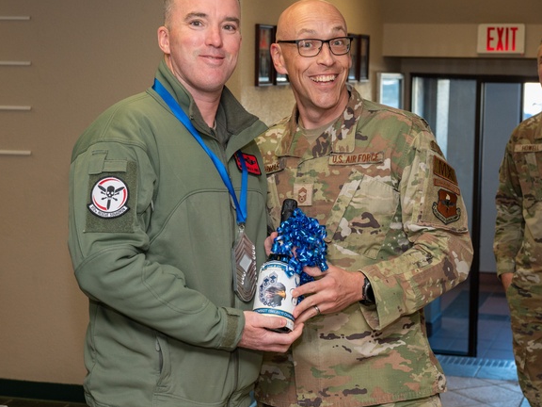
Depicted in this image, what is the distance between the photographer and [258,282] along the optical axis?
226cm

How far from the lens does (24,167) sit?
18.9 ft

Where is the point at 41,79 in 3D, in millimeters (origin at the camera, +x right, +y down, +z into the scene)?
(-1318, -712, 5698)

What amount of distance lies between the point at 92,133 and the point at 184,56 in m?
0.28

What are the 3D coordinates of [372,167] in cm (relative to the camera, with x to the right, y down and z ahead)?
(27, -10, 262)

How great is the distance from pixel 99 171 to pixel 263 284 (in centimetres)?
44

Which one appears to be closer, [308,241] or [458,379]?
[308,241]

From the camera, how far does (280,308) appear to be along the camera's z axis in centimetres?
221

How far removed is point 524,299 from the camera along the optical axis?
13.3ft

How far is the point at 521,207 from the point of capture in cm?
425

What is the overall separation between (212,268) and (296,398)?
53 cm

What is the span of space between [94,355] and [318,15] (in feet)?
3.46

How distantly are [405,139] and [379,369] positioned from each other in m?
0.61

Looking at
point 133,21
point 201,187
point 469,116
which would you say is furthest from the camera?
point 469,116

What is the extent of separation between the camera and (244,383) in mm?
2329

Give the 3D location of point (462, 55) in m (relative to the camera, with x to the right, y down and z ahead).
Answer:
(1.59, -1.23, 8.20)

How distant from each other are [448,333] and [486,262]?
8.50ft

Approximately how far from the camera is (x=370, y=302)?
2.49 metres

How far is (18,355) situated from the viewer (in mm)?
5897

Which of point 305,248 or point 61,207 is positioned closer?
point 305,248

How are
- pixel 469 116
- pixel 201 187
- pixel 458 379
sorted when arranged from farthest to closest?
pixel 469 116 → pixel 458 379 → pixel 201 187

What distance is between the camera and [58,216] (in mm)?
5730
